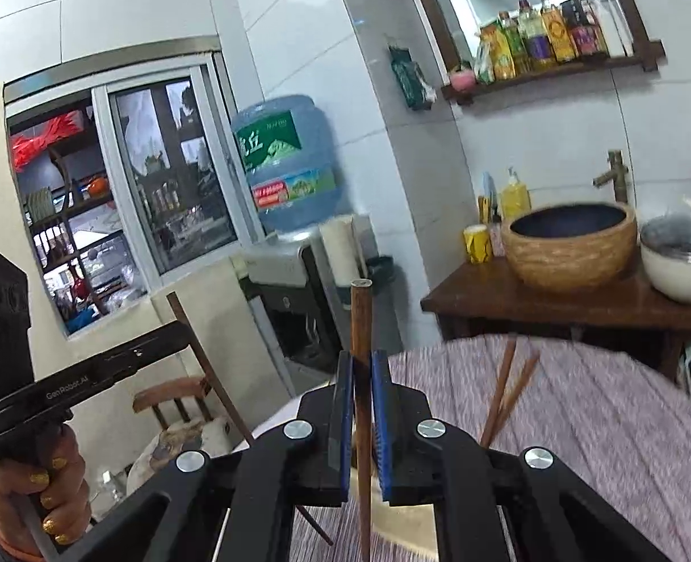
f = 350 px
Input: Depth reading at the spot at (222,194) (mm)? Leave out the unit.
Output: 1129
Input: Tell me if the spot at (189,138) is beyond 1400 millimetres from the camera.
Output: no
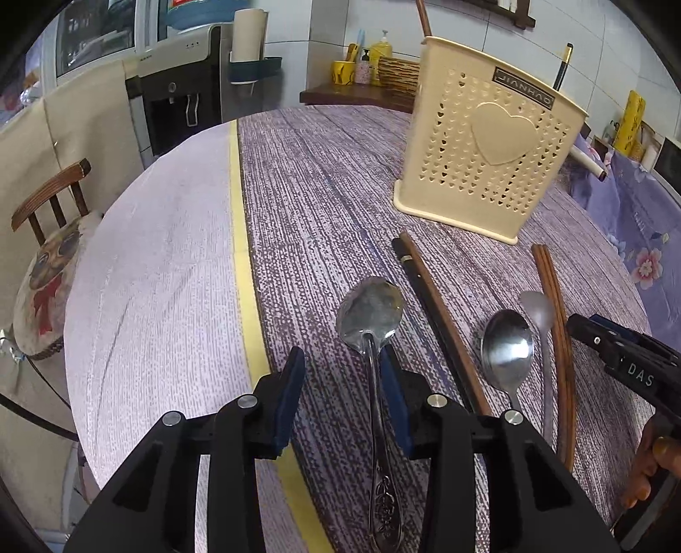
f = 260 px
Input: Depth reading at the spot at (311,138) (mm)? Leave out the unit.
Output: 316
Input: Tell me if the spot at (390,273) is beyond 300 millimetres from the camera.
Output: no
